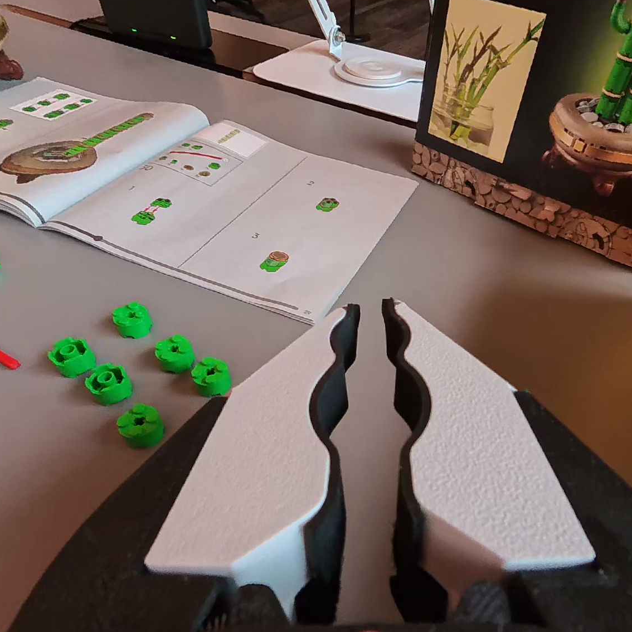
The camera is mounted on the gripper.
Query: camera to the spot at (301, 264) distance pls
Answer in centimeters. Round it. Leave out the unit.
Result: 28
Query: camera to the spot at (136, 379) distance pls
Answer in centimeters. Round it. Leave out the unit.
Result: 22
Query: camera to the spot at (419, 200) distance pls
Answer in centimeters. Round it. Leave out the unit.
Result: 34
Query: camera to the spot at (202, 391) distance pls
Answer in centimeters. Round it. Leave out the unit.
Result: 21
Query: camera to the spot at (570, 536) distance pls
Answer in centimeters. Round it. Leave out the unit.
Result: 6
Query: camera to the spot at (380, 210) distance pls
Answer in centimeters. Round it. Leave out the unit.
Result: 33
